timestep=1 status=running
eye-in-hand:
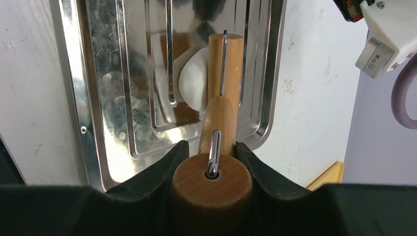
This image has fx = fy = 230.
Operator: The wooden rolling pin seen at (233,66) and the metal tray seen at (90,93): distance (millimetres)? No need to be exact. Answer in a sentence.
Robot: The vector from the wooden rolling pin seen at (233,66) to the metal tray seen at (90,93) has a length of 114 millimeters.
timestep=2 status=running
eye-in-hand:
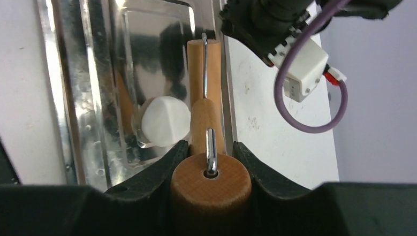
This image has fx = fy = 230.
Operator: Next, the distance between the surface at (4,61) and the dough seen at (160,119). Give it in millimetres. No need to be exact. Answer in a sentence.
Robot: In the real scene, the surface at (4,61) and the dough seen at (160,119) are separated by 160 millimeters, point to point.
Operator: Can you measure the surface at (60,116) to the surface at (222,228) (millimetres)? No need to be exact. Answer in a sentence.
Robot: Going straight from the surface at (60,116) to the surface at (222,228) covers 236 millimeters.
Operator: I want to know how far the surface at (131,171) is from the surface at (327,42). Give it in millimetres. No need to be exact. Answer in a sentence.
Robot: A string stretched from the surface at (131,171) to the surface at (327,42) would measure 651 millimeters.
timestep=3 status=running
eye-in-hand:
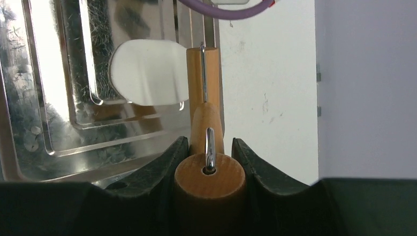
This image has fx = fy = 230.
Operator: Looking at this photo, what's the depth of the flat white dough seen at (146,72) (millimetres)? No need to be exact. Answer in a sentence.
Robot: The depth of the flat white dough seen at (146,72) is 267 millimeters.
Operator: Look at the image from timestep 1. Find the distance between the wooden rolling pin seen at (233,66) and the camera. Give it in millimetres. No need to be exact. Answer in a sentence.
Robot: Looking through the camera, the wooden rolling pin seen at (233,66) is about 177 millimeters away.
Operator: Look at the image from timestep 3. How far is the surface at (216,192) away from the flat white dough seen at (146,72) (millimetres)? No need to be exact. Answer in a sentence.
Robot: The direct distance between the surface at (216,192) and the flat white dough seen at (146,72) works out to 212 millimeters.
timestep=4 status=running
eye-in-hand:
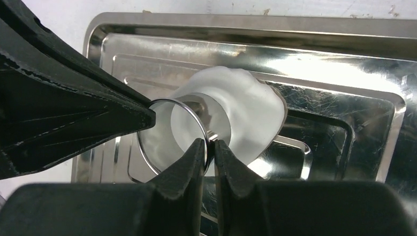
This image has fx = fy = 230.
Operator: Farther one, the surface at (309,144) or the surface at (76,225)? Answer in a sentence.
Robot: As for the surface at (309,144) and the surface at (76,225), the farther away is the surface at (309,144).
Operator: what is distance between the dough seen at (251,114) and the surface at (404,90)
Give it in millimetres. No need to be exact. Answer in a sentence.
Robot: A straight line from the dough seen at (251,114) to the surface at (404,90) would be 94 millimeters long.
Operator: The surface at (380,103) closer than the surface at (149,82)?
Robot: Yes
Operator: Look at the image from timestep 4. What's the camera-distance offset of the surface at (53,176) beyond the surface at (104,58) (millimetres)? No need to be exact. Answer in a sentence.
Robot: From the camera, the surface at (53,176) is more distant than the surface at (104,58) by 74 millimeters.
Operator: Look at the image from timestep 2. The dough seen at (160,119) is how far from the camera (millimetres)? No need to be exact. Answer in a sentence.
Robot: Seen from the camera, the dough seen at (160,119) lies at a depth of 291 millimeters.
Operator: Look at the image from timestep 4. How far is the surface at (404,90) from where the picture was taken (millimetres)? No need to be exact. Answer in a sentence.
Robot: The surface at (404,90) appears at a camera distance of 135 millimeters.
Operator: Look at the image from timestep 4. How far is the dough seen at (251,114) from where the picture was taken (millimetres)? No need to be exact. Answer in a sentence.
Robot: The depth at the dough seen at (251,114) is 168 millimeters.
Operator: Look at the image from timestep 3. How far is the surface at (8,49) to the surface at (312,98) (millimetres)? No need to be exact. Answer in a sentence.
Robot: Going straight from the surface at (8,49) to the surface at (312,98) covers 541 millimeters.
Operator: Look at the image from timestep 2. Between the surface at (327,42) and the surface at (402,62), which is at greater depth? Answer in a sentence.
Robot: As for the surface at (327,42) and the surface at (402,62), the farther away is the surface at (327,42).
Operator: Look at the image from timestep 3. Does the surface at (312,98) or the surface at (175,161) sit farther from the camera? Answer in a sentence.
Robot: For the surface at (312,98) versus the surface at (175,161), the deeper object is the surface at (312,98).
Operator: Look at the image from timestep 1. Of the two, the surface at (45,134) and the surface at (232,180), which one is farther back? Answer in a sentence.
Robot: Between the surface at (45,134) and the surface at (232,180), the one lying at greater depth is the surface at (45,134).
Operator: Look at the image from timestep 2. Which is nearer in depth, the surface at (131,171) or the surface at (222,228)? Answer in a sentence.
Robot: Of the two, the surface at (131,171) and the surface at (222,228), the one nearest the camera is the surface at (222,228).
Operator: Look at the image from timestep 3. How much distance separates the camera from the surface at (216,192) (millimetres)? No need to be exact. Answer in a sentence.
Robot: The surface at (216,192) is at a depth of 84 millimeters.
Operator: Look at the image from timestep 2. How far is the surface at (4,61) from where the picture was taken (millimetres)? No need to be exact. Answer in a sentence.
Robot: The distance from the camera to the surface at (4,61) is 218 millimeters.
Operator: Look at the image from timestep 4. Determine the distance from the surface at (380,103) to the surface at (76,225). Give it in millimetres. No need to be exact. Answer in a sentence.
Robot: Going straight from the surface at (380,103) to the surface at (76,225) covers 168 millimeters.
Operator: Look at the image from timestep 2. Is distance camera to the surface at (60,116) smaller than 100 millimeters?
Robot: No
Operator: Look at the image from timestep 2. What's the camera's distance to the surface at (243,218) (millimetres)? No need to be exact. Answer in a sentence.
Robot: The photo places the surface at (243,218) at a depth of 84 millimeters.
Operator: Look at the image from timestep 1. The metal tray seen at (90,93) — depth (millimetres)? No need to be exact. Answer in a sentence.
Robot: In camera coordinates, the metal tray seen at (90,93) has a depth of 183 millimeters.
